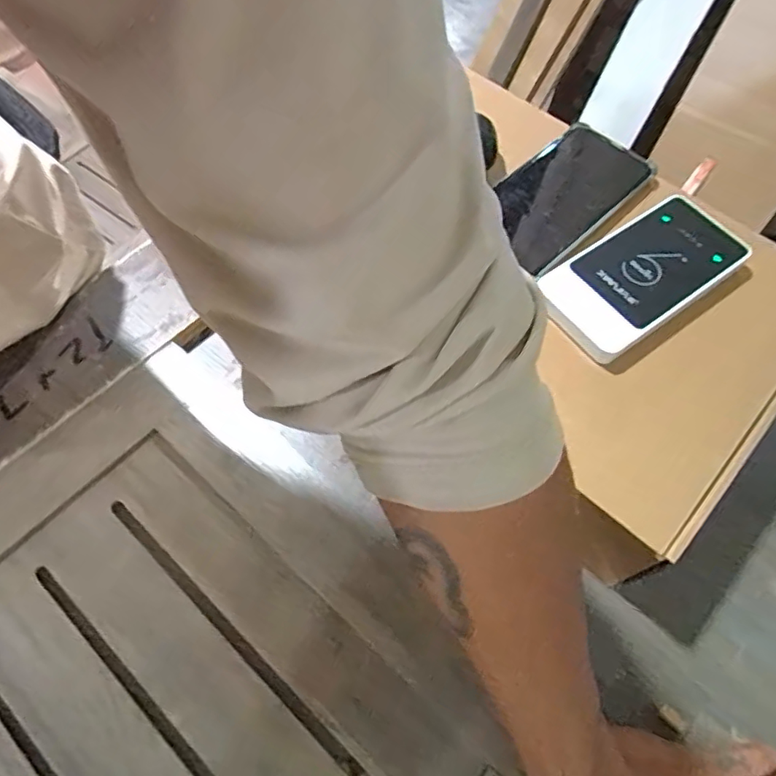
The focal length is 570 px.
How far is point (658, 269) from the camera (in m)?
0.377
